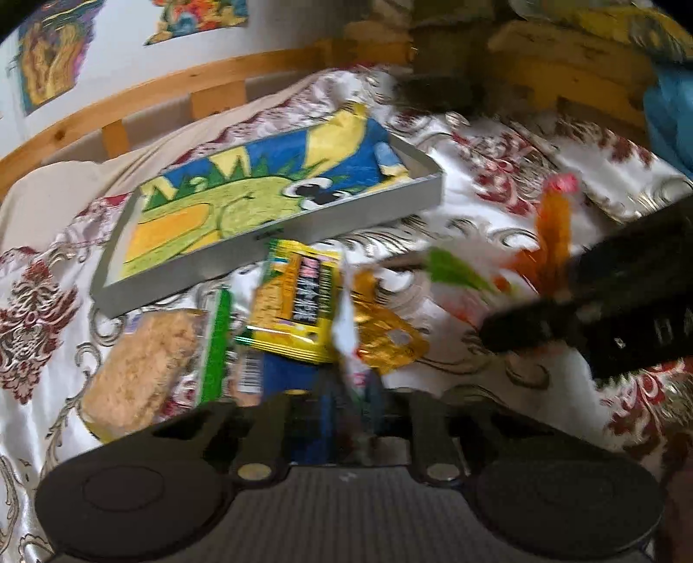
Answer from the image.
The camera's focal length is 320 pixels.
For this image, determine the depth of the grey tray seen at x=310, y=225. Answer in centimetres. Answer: Roughly 25.7 cm.
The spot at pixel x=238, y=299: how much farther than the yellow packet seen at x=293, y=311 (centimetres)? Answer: Roughly 5.7 cm.
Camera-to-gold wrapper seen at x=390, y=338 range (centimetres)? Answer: Roughly 21.3 cm.
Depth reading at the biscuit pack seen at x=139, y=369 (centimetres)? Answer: Roughly 17.1 cm.
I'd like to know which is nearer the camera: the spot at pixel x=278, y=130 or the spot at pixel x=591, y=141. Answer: The spot at pixel x=591, y=141.
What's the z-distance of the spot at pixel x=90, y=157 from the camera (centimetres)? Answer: Roughly 40.6 cm.
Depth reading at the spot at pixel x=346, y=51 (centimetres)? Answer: Roughly 57.9 cm.
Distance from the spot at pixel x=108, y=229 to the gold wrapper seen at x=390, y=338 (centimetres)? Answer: Roughly 40.8 cm.
